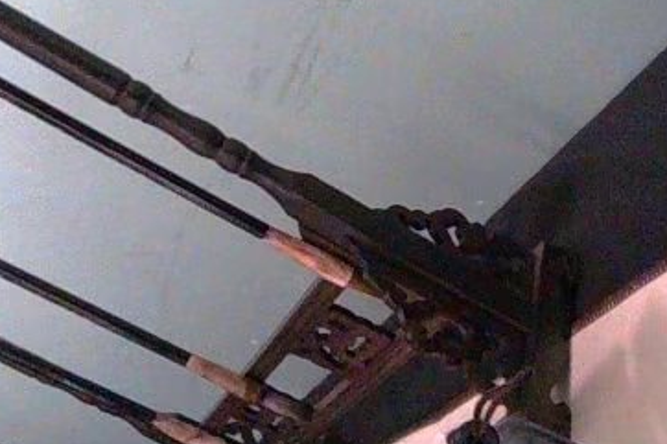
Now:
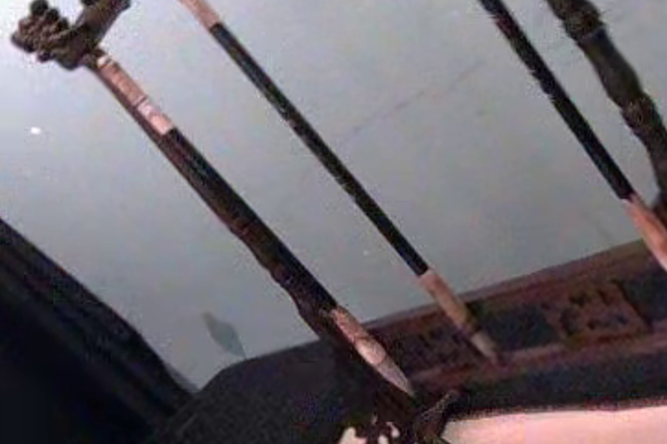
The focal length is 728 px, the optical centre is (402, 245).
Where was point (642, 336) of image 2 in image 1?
[392, 348]
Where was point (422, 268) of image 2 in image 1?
[185, 357]
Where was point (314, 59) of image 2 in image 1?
[108, 190]
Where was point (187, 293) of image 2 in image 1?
[137, 437]
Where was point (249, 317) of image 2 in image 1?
hidden
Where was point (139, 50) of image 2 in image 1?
out of view
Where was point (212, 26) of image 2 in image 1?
out of view
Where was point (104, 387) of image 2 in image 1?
out of view
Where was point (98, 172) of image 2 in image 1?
hidden
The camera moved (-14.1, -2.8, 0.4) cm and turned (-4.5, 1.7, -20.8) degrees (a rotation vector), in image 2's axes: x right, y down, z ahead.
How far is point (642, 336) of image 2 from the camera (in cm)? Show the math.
In image 1: (392, 348)
Lens distortion: small
With the camera's turn undone = (392, 348) rotated by (4.5, -1.7, 20.8) degrees = (346, 278)
Shift in x = 346 − 642 = -296 px
Pixels from centre = 346 − 402 = -56 px
Depth = (focal length × move right − pixels from centre × move ahead) / shift = (728 × (-14.1) − (-56) × 0.4) / (-296) = (-10264.8 − (-22.4)) / (-296) = -10242.4 / (-296) = 34.6 cm
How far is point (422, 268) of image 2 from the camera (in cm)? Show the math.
In image 1: (185, 357)
Lens distortion: small
With the camera's turn undone = (185, 357) rotated by (4.5, -1.7, 20.8) degrees = (147, 213)
Shift in x = 147 − 422 = -275 px
Pixels from centre = 147 − 402 = -255 px
Depth = (focal length × move right − pixels from centre × move ahead) / shift = (728 × (-14.1) − (-255) × 0.4) / (-275) = (-10264.8 − (-102)) / (-275) = -10162.8 / (-275) = 37.0 cm
